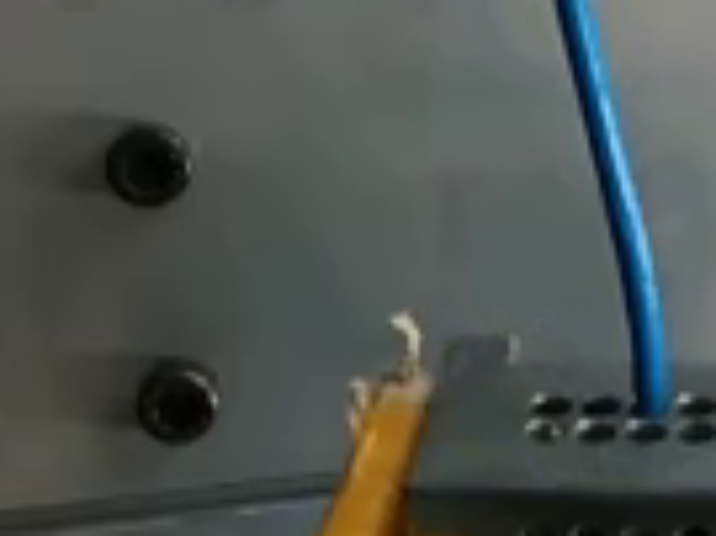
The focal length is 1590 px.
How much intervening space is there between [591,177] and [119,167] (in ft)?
0.189

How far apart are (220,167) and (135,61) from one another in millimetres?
16

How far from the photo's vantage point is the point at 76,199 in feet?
0.673

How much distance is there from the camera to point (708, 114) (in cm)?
20.2

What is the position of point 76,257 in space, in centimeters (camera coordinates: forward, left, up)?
(20.7, 3.4, 0.1)

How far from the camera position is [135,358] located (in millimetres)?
210

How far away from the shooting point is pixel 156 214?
0.206m

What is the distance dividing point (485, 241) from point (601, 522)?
0.099 meters

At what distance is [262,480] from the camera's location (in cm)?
21.4

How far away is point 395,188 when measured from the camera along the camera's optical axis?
20.5 cm

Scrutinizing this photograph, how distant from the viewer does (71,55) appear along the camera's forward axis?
0.201 m

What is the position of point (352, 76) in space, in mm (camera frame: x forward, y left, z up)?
(201, 1, 24)

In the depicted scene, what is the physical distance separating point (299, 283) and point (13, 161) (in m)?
0.037

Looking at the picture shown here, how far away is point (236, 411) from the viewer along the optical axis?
212mm
